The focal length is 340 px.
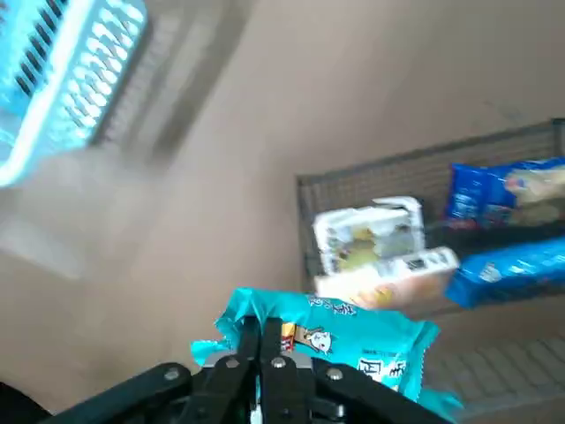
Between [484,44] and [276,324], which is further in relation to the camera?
[484,44]

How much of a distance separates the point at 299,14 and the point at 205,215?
1.128ft

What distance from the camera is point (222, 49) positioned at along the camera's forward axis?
51.2cm

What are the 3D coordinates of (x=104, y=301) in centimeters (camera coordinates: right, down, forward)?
(-34.3, 16.9, 65.1)

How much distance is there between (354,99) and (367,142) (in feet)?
0.225

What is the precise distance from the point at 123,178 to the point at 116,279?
0.638 ft

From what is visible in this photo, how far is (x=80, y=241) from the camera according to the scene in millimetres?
620

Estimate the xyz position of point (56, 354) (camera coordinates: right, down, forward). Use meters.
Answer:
(-0.464, 0.289, 0.694)

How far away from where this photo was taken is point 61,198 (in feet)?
1.965

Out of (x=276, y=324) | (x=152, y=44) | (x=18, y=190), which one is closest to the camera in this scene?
(x=276, y=324)

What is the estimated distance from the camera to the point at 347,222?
0.509 metres

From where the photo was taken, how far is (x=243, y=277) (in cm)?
61.3

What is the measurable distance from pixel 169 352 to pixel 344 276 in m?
0.460

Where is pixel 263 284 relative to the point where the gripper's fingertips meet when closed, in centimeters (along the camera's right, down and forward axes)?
(-2.8, 7.3, 45.8)

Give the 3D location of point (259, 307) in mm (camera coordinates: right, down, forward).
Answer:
(-10, 41, 149)

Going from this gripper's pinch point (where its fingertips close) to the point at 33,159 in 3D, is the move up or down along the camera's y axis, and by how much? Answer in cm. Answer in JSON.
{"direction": "up", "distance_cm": 11.8}

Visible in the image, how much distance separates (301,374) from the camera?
0.105m

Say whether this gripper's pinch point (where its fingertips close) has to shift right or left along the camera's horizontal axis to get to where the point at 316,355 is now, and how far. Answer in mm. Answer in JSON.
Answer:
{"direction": "right", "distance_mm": 22}

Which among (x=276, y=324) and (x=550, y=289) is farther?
(x=550, y=289)

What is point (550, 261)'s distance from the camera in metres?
0.356

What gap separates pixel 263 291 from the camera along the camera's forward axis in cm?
15.8

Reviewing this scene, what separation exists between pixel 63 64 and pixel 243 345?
38.3 cm

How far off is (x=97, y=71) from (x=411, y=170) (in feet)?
1.602

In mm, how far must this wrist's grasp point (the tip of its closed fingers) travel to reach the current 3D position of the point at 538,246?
358

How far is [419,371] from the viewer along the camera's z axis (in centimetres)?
14.7

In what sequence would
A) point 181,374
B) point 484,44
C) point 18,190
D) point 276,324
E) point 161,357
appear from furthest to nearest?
point 161,357
point 18,190
point 484,44
point 276,324
point 181,374

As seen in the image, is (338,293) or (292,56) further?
(292,56)
